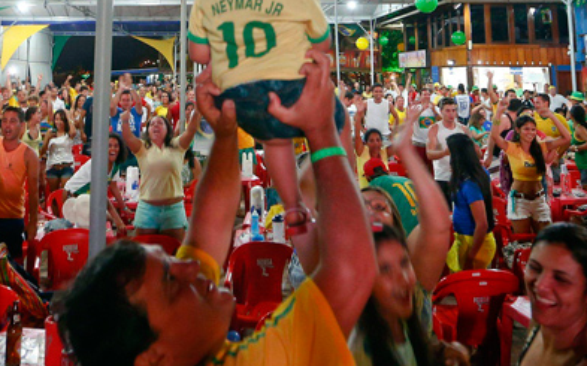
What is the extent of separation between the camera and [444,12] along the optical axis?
70.4 ft

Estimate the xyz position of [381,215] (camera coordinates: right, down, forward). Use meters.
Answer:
(0.28, 0.10, 1.61)

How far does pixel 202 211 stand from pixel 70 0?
17.3 meters

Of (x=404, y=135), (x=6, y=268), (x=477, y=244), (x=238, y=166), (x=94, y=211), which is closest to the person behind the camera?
(x=238, y=166)

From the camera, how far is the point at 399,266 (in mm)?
1366

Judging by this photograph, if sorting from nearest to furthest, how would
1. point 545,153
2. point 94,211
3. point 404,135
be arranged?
point 404,135 → point 94,211 → point 545,153

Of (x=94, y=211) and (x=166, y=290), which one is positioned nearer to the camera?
(x=166, y=290)

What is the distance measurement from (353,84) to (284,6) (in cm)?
2256

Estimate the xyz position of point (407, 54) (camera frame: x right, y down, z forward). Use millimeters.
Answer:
(5561, -6388, 24195)

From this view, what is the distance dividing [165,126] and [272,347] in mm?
3628

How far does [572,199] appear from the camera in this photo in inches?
221

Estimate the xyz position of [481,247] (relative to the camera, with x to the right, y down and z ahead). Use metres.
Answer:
(1.37, 0.46, 3.78)

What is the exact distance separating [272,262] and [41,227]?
2.41m

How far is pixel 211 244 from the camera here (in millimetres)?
1098

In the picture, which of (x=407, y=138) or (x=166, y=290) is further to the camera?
(x=407, y=138)

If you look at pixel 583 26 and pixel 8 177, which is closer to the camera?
pixel 8 177

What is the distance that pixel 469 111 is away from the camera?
10.6 meters

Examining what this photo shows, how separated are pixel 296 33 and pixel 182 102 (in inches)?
246

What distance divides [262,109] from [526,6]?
74.6 feet

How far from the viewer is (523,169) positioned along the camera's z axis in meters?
4.81

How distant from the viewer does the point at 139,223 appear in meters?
4.03

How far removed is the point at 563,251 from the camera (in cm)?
164

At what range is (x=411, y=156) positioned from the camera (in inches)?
60.6
